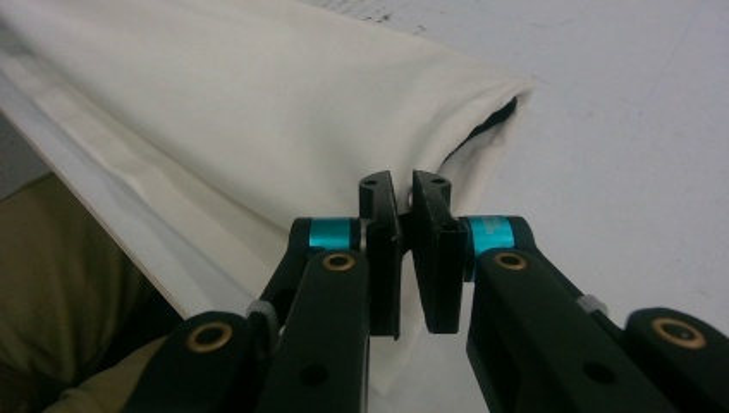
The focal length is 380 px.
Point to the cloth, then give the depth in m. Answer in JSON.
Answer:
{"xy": [258, 110], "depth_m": 0.196}

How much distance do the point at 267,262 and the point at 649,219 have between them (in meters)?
0.175

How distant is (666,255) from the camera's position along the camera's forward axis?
0.524 ft

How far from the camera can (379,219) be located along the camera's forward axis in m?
0.086

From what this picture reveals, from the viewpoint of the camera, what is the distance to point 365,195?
98mm

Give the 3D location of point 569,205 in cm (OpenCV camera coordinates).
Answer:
(9.8, 0.0, 17.8)

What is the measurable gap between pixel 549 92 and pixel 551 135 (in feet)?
0.134

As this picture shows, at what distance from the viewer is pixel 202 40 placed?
0.765ft

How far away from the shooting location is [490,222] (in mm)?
85

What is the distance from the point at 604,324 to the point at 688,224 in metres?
0.153

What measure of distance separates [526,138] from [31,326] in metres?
0.376

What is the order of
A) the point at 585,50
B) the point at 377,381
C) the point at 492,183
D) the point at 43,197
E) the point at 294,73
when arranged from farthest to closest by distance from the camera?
the point at 43,197 > the point at 585,50 > the point at 294,73 > the point at 492,183 > the point at 377,381

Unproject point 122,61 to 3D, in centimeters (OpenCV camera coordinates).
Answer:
(-14.3, -8.6, 22.0)

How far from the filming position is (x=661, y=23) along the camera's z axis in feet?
0.926

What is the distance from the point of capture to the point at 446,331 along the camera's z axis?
0.086 meters

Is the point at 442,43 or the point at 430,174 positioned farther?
the point at 442,43

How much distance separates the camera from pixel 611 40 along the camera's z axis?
0.269 meters

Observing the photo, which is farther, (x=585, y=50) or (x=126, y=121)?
(x=585, y=50)
